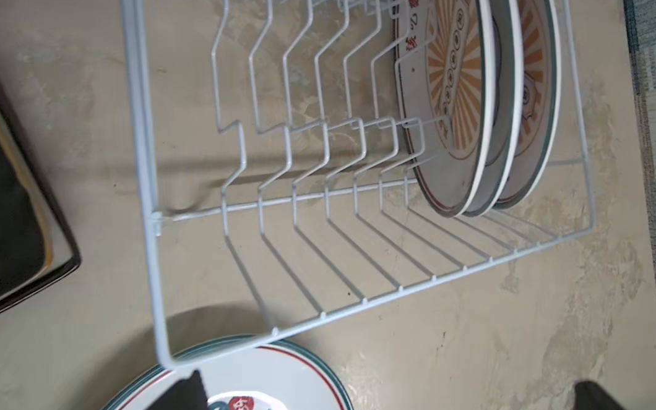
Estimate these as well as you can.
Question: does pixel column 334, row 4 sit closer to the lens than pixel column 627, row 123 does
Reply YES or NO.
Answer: YES

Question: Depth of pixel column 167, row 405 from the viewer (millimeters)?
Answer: 91 mm

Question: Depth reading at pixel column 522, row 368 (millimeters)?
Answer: 448 mm

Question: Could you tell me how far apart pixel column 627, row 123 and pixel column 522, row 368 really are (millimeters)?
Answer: 376 mm

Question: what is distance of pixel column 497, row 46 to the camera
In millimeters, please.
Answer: 206 mm

